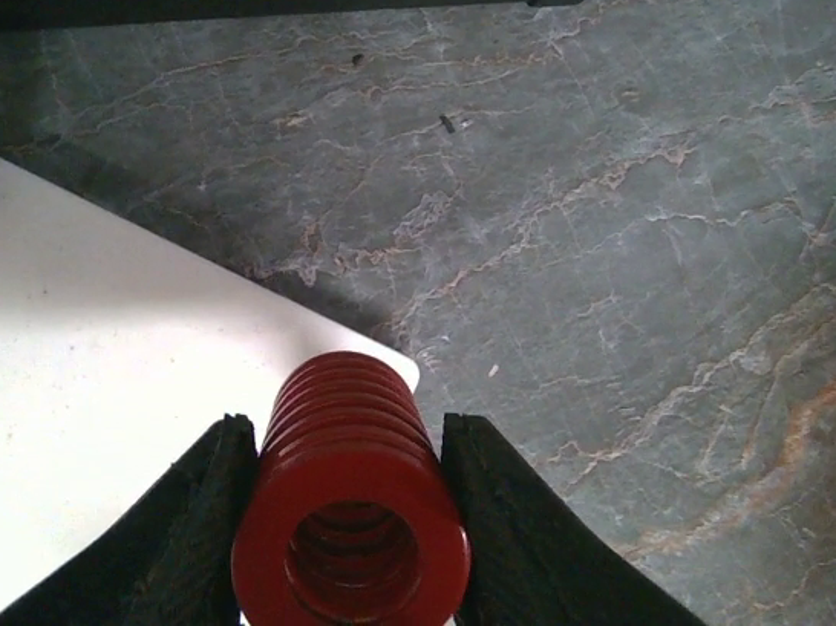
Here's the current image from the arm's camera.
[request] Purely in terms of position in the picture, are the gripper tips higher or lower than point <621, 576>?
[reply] higher
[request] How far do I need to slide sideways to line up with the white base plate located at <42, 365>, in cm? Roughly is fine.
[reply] left by 8
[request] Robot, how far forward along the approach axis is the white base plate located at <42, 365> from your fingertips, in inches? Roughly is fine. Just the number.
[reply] 2
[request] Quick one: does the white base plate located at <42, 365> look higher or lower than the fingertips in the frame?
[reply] higher
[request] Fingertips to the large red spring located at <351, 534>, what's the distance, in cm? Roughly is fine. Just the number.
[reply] 1
